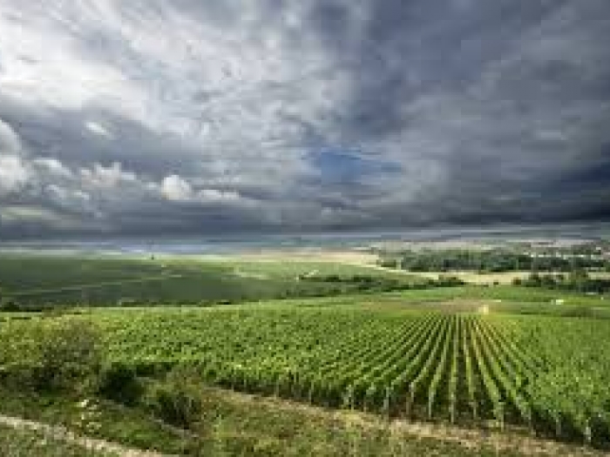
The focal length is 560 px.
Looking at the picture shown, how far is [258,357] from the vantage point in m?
59.6

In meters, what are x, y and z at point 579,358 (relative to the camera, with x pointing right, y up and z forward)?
(31.39, -14.82, 63.97)

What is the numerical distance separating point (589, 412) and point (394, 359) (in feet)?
78.8

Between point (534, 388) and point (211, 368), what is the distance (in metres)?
28.9

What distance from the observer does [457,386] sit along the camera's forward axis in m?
50.9

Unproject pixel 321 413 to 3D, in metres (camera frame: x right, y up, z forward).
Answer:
(1.26, -14.40, 43.69)

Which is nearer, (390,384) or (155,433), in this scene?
(155,433)

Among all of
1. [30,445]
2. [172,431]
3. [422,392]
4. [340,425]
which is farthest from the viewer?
[422,392]

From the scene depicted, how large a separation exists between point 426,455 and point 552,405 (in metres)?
13.3

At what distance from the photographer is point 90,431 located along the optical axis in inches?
1233

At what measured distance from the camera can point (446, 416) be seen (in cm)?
4181

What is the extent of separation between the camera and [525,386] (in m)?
49.8

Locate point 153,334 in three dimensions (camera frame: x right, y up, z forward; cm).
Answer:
(-2015, -1417, 7469)

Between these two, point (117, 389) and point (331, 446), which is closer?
point (331, 446)

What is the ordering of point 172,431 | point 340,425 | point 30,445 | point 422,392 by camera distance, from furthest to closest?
1. point 422,392
2. point 340,425
3. point 172,431
4. point 30,445

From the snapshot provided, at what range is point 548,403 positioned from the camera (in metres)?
41.8

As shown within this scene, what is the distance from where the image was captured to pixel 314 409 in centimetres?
4462

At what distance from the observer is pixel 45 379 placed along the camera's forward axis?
40.9 meters

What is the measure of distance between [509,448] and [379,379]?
49.4 ft

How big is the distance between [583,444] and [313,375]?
71.9ft

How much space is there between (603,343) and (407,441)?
173ft

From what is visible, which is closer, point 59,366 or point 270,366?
point 59,366

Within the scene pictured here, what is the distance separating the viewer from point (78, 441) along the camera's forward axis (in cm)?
2912
